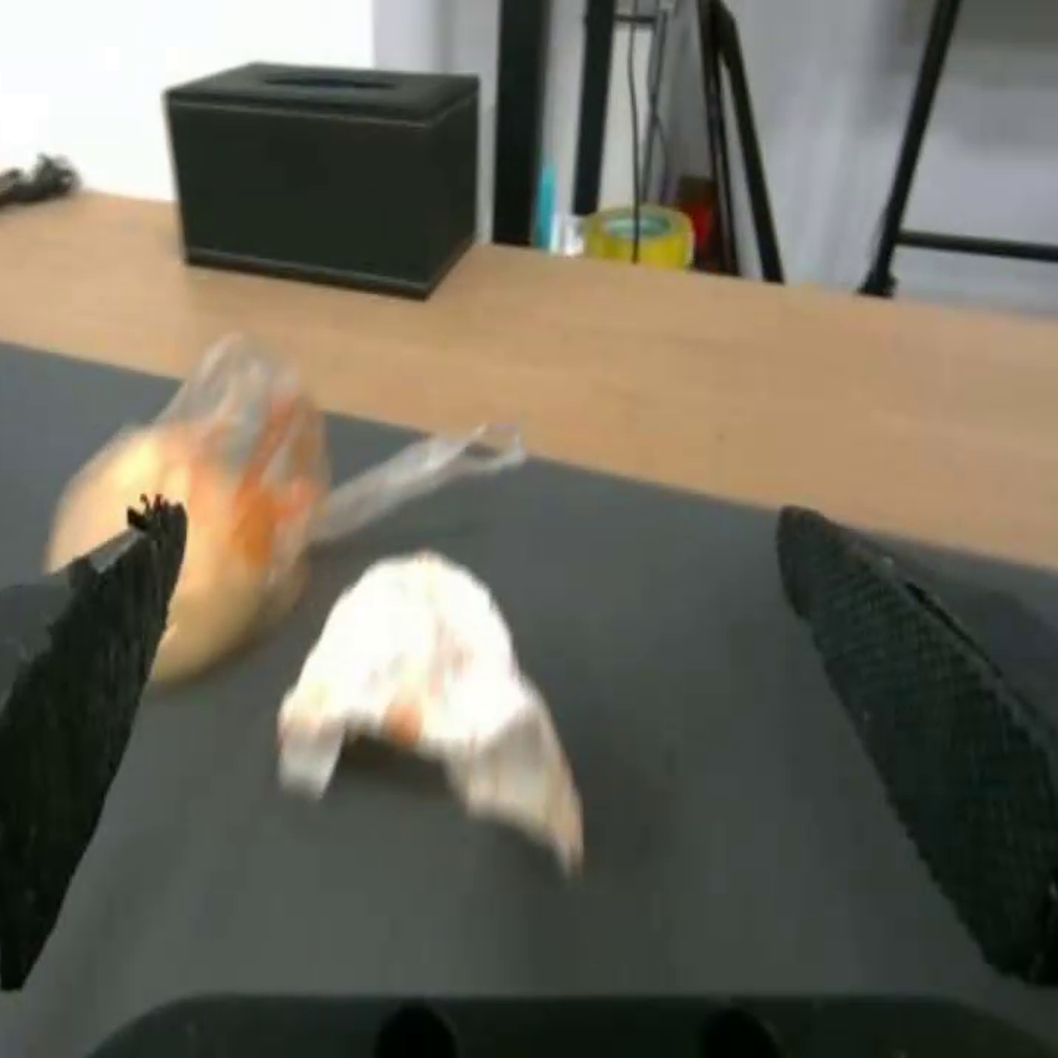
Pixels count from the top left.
Work out how long the black box seen at <326, 178> is.
[A] 22 cm
[B] 46 cm
A
Between the black box seen at <326, 178> and the tissue seen at <425, 692>, how far is it?
[A] 56 cm
[B] 36 cm
B
The black box seen at <326, 178> is how far from the camera?
[A] 48 cm
[B] 25 cm
A
